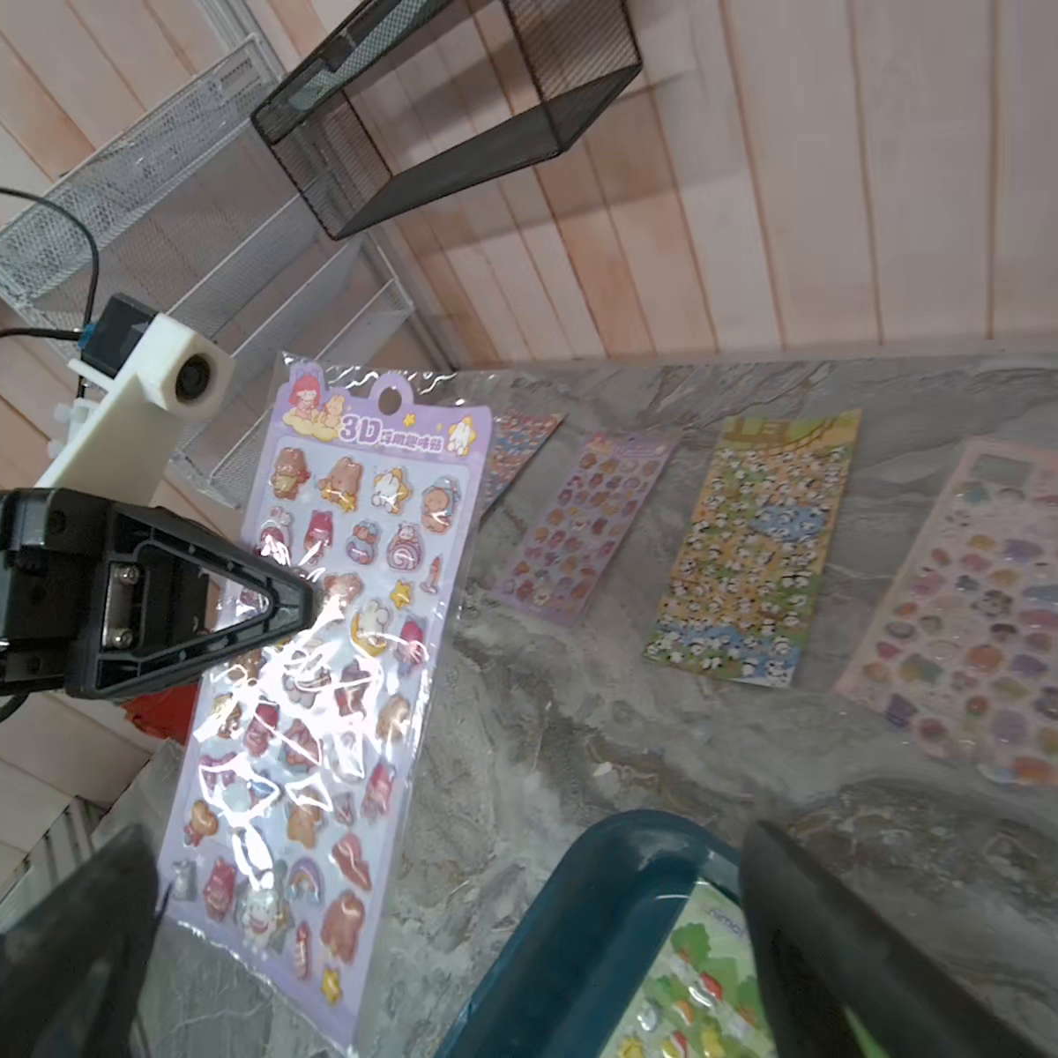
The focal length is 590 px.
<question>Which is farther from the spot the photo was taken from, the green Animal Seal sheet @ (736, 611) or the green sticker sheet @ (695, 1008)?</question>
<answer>Comparing the green sticker sheet @ (695, 1008) and the green Animal Seal sheet @ (736, 611), the more distant object is the green Animal Seal sheet.</answer>
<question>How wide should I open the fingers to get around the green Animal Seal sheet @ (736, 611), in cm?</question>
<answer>The width across the green Animal Seal sheet @ (736, 611) works out to 9.7 centimetres.</answer>
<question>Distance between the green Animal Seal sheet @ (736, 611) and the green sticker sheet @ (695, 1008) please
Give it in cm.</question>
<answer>The segment joining the green Animal Seal sheet @ (736, 611) and the green sticker sheet @ (695, 1008) has a length of 21.7 centimetres.</answer>
